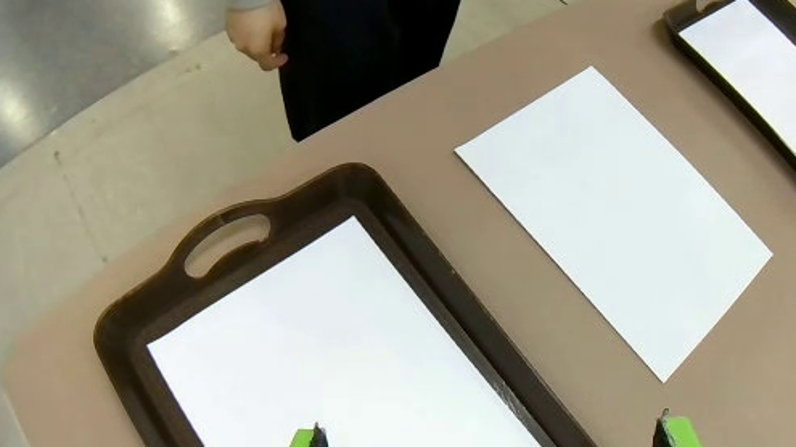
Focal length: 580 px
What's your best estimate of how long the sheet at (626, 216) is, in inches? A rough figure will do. 12 inches.
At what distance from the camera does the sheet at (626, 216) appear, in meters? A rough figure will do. 0.57 meters.
